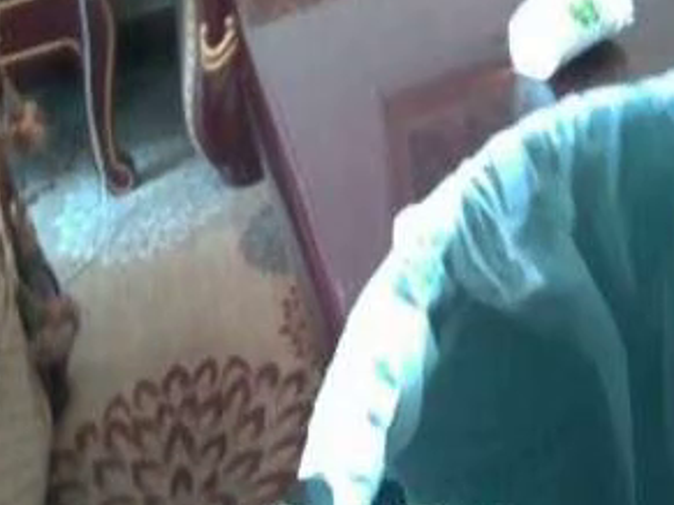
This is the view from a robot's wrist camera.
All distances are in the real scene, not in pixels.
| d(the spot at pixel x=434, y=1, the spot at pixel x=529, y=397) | 72.7 cm |
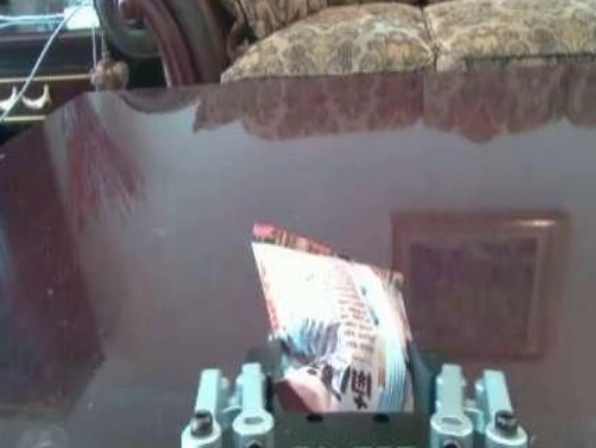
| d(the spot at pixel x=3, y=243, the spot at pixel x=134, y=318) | 18.5 cm |
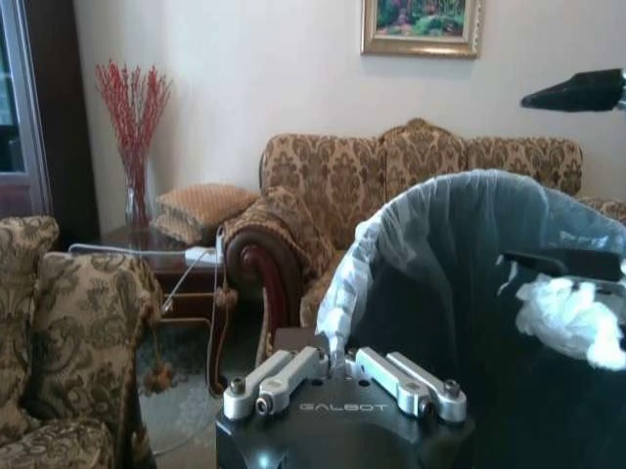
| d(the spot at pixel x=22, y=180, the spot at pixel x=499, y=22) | 301.0 cm |
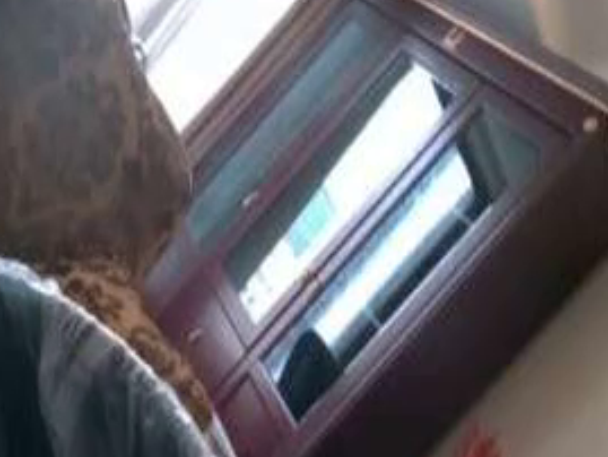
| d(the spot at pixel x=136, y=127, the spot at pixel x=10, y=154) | 27.5 cm |
